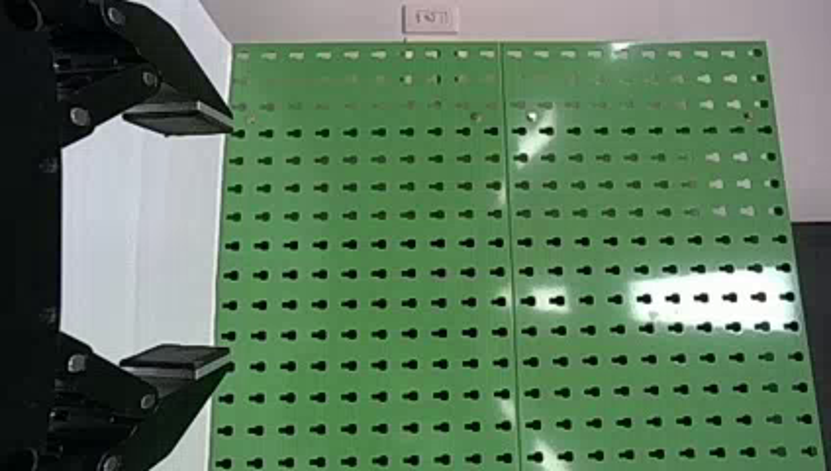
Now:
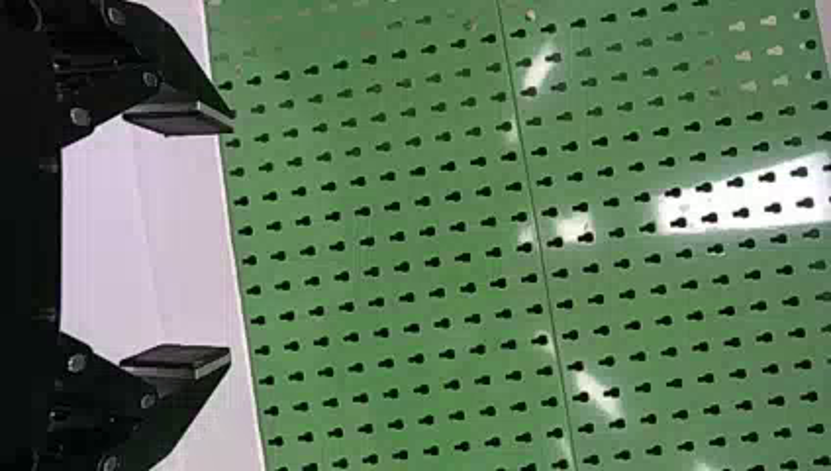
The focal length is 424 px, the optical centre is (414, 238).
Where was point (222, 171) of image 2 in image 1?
[219, 214]
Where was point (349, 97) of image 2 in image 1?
[354, 164]
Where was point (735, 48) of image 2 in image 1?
[710, 175]
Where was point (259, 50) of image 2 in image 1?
[276, 105]
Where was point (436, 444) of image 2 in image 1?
out of view
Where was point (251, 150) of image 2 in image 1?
[252, 198]
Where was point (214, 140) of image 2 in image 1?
[217, 183]
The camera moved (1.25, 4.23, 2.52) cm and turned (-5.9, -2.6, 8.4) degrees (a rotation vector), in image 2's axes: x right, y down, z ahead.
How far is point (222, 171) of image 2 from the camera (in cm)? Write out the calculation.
Same point in image 1: (219, 214)
Lens distortion: small
Without the rotation = (219, 214) rotated by (5.9, 2.6, -8.4) degrees = (236, 198)
Disparity in y = 198 - 171 = 27 px
Pixels from centre = 198 - 238 = -40 px
Depth = (focal length · move down - pixels from centre · move ahead) / disparity = (424 · 4.23 - (-40) · 2.52) / 27 = (1793.52 - (-100.8)) / 27 = 1894.32 / 27 = 70.2 cm
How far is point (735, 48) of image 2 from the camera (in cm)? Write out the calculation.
Same point in image 1: (710, 175)
Lens distortion: small
Without the rotation = (710, 175) rotated by (5.9, 2.6, -8.4) degrees = (731, 80)
Disparity in y = 80 - 48 = 32 px
Pixels from centre = 80 - 238 = -158 px
Depth = (focal length · move down - pixels from centre · move ahead) / disparity = (424 · 4.23 - (-158) · 2.52) / 32 = (1793.52 - (-398.16)) / 32 = 2191.68 / 32 = 68.5 cm
